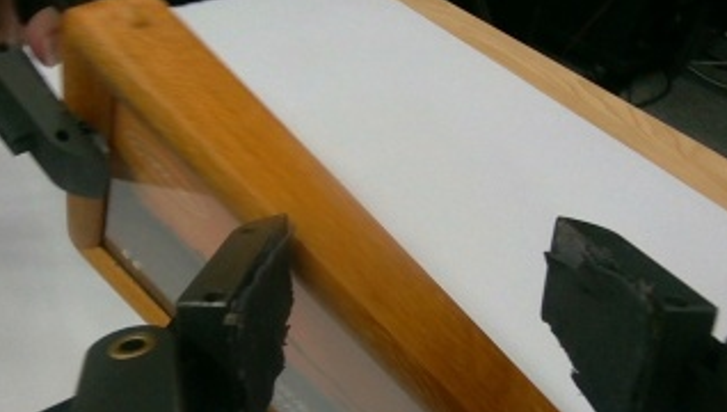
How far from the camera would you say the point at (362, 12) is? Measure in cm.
Depth: 55 cm.

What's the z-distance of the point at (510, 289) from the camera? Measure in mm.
The point at (510, 289) sits about 281 mm away.

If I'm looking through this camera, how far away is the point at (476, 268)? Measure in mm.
I'd estimate 292 mm.

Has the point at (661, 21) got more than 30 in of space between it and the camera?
Yes

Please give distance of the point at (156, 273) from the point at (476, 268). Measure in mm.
That's roughly 178 mm.

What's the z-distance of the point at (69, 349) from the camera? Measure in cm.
It's about 25 cm away.

